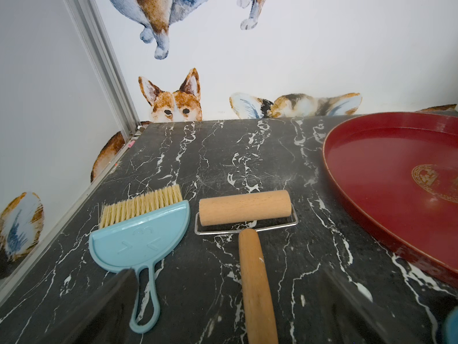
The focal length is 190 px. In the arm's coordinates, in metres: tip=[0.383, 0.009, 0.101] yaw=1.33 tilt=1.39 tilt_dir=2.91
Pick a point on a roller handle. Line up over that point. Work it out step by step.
Roller handle: at (261, 331)
Where the gripper would land: (238, 340)
Gap right in the image ~ 0.017 m
Gap up in the image ~ 0.000 m
Image right, in the arm's axes = (cos(yaw), sin(yaw)) = (cos(1.33), sin(1.33)) = (0.238, 0.971)
Image up, in the arm's axes = (-sin(yaw), cos(yaw)) = (-0.971, 0.238)
Move = gap right * image right + gap up * image up = 0.017 * (0.238, 0.971) + 0.000 * (-0.971, 0.238) = (0.004, 0.017) m
New position = tip + move = (0.383, 0.009) + (0.004, 0.017) = (0.387, 0.026) m
Length of the move = sqrt(0.004**2 + 0.017**2) = 0.017 m
Lined up already (within 0.02 m)? 0.017 < 0.02, so yes
